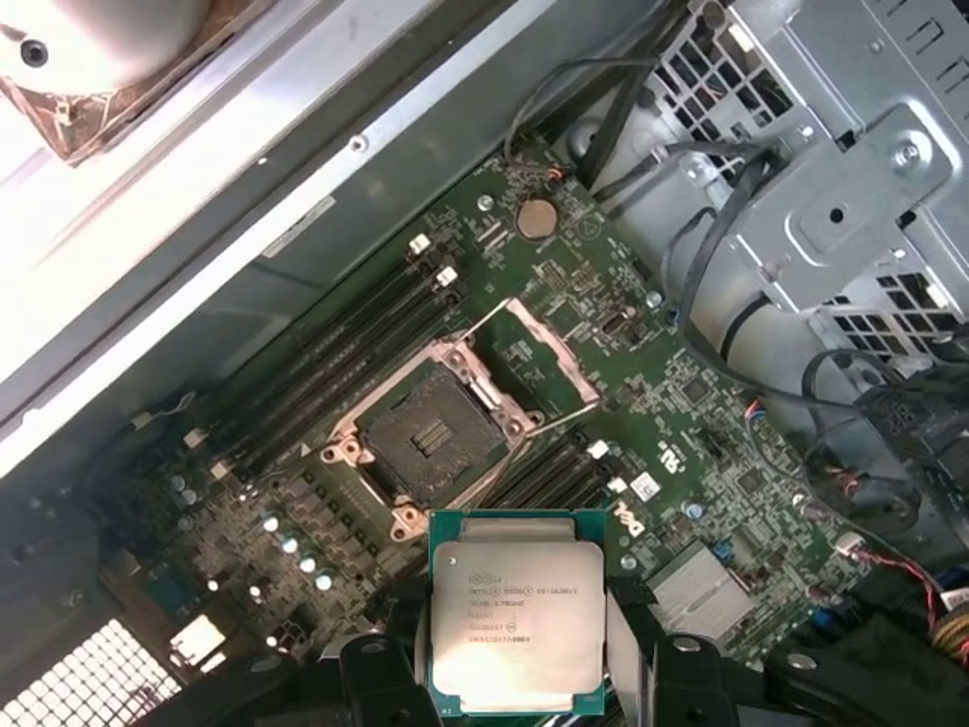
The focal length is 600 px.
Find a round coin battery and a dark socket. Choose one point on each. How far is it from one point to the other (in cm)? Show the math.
Round coin battery: pixel (535, 215), depth ≈ 30.5 cm
Dark socket: pixel (420, 439), depth ≈ 31.5 cm
Offset in the image plane ≈ 13.0 cm
Depth offset = 31.5 - 30.5 = 1.0 cm
Distance = √(offset in the image plane² + depth offset²) = √(13.0² + 1.0²) = 13.0 cm
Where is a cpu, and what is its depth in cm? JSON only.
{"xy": [520, 612], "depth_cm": 14.4}
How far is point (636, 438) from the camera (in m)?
0.321
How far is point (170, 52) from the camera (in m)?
0.312
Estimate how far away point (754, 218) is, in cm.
23.2
